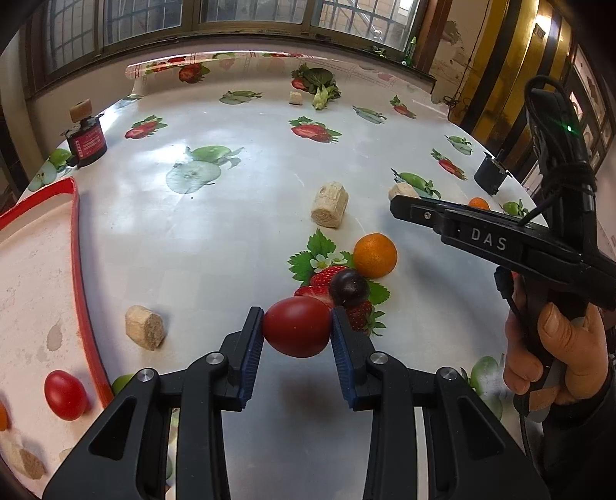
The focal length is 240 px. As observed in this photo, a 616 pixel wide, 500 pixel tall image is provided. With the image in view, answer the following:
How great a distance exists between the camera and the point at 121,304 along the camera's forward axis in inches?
5.35

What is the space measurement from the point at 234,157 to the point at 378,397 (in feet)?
0.867

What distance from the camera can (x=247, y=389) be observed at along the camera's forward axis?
0.237 feet

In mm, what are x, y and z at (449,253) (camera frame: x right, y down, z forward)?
(165, 1, 217)

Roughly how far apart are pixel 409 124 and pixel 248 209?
0.472 meters

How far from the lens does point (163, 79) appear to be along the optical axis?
1.233 feet

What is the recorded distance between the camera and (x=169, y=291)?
15.0 centimetres

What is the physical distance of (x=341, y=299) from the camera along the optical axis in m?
0.153

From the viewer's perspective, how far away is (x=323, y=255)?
0.621ft

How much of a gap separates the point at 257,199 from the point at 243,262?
6.9 cm

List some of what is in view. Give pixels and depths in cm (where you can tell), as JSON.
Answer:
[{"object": "tray", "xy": [75, 246]}, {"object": "plum", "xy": [348, 287], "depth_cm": 15.3}, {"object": "tomato", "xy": [297, 326], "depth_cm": 10.4}]

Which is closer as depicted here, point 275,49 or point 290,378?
point 290,378

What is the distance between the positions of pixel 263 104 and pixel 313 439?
468 millimetres

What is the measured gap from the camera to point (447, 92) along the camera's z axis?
38.59 inches

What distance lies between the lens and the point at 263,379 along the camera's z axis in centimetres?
12.8

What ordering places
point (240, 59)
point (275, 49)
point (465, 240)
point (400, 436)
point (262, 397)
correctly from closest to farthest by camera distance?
point (400, 436) → point (465, 240) → point (262, 397) → point (240, 59) → point (275, 49)

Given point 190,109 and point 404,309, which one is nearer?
point 404,309

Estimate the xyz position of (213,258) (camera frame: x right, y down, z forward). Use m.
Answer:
(-0.062, 0.005, 0.172)
